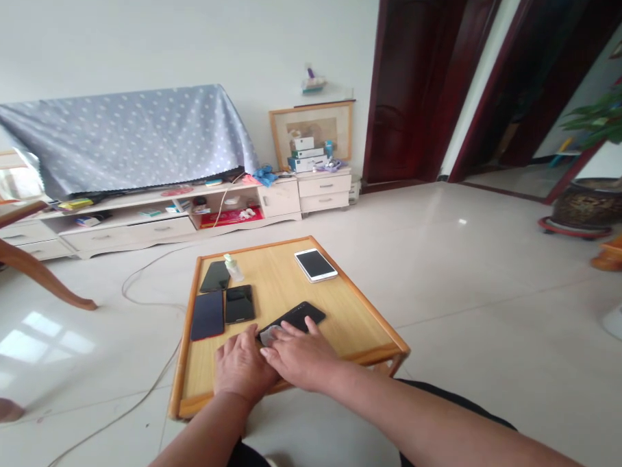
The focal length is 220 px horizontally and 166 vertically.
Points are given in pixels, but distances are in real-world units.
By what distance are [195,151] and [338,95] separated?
4.144 ft

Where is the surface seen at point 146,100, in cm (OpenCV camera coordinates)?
(-100.5, -107.4, 124.3)

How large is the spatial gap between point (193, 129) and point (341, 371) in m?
1.85

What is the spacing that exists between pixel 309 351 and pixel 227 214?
1.94 metres

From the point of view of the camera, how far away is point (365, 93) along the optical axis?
186.6 centimetres

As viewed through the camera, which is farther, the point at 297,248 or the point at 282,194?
the point at 282,194

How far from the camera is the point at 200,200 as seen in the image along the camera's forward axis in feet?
6.41

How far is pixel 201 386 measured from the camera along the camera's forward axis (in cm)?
36.4

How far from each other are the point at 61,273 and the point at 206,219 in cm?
147.2

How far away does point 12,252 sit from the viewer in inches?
33.81

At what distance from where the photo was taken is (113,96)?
119.4 centimetres

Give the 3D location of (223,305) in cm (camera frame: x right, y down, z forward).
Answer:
(-22.5, 24.4, 53.0)

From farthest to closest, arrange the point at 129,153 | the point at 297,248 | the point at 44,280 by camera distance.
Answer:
the point at 129,153 → the point at 44,280 → the point at 297,248

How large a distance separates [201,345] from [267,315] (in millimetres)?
158

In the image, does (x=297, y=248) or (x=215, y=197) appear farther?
(x=215, y=197)

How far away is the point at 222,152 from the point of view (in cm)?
155.7

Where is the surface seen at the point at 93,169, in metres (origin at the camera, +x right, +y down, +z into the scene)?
(-1.573, -0.617, 1.412)

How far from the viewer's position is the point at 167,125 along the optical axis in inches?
53.44

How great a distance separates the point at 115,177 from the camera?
1.49 metres

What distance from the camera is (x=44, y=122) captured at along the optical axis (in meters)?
1.19

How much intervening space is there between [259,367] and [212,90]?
1842 millimetres

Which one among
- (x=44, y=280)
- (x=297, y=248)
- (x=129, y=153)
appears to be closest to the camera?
(x=297, y=248)

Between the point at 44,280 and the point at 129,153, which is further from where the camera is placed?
the point at 129,153
